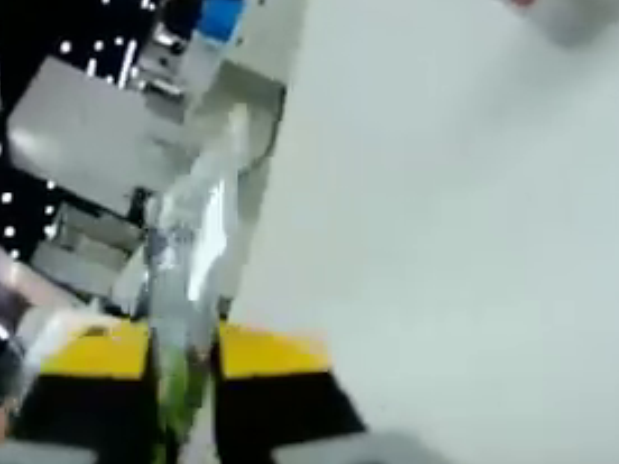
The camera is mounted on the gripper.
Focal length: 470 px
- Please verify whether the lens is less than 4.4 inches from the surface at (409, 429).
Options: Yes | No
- No
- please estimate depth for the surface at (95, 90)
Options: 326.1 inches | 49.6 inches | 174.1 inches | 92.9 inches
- 174.1 inches
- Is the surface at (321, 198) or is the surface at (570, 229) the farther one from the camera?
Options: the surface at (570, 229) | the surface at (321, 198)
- the surface at (321, 198)
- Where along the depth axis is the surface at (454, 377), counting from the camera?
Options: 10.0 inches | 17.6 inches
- 10.0 inches
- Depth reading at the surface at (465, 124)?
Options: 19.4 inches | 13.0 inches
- 13.0 inches
